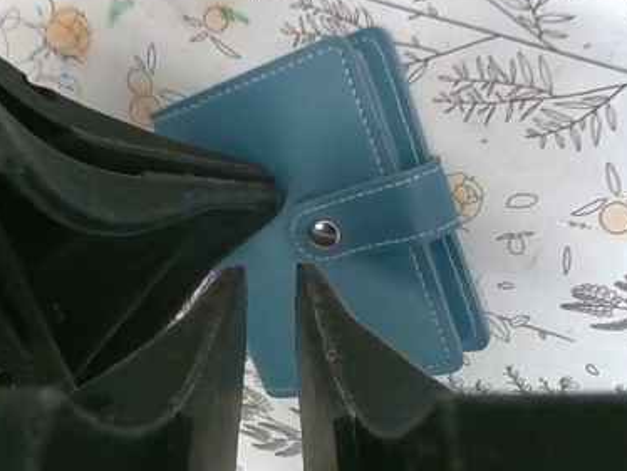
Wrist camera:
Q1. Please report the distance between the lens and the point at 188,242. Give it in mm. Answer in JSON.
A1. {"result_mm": 163}

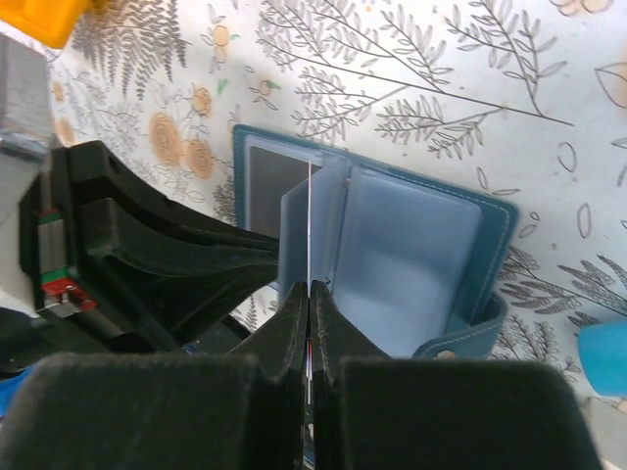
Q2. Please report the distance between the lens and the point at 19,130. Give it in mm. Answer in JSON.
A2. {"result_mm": 78}

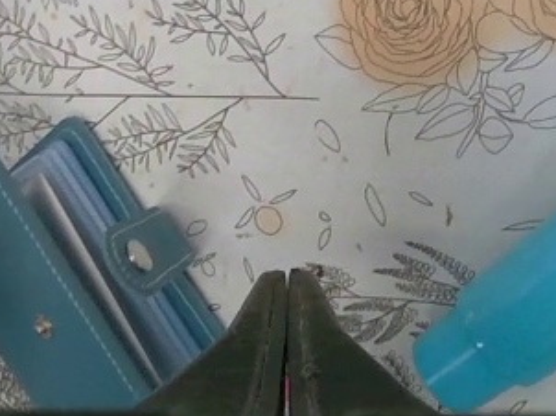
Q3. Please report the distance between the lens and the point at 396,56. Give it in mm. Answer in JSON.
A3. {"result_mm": 200}

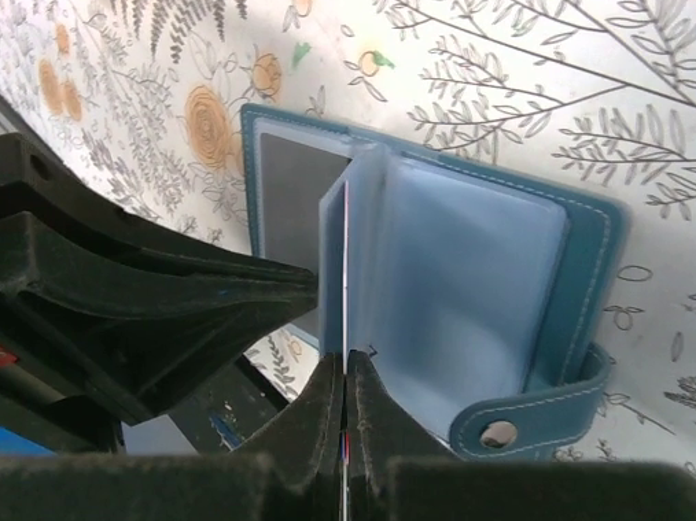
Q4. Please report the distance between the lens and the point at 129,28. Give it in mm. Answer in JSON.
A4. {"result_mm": 298}

